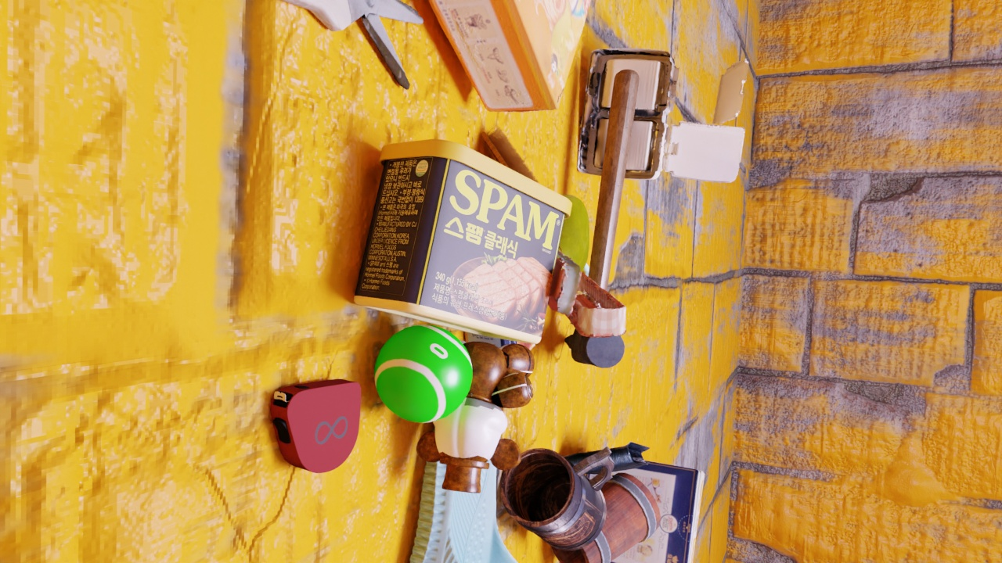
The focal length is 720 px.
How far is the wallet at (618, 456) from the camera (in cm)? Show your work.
Opposite edges: (570, 463), (648, 447)
Actual size parallel to the image plane ≈ 9.6 cm
Size in the image = √((648 − 570)² + (463 − 447)²) = 80 px
Distance from the camera = focal length × actual size / size in the image = 720 × 9.6 / 80 = 86.4 cm
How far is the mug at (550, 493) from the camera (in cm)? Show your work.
Opposite edges: (501, 478), (611, 477)
Actual size parallel to the image plane ≈ 10.9 cm
Size in the image = √((611 − 501)² + (478 − 477)²) = 110 px
Distance from the camera = focal length × actual size / size in the image = 720 × 10.9 / 110 = 71.3 cm
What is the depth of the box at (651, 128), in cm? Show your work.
Opposite edges: (579, 132), (744, 132)
Actual size parallel to the image plane ≈ 18.8 cm
Size in the image = 744 − 579 = 165 px
Distance from the camera = focal length × actual size / size in the image = 720 × 18.8 / 165 = 82.0 cm
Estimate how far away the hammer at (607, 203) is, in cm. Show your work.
Opposite edges: (618, 72), (601, 367)
Actual size parallel to the image plane ≈ 32.0 cm
Size in the image = √((618 − 601)² + (367 − 72)²) = 295 px
Distance from the camera = focal length × actual size / size in the image = 720 × 32.0 / 295 = 78.1 cm
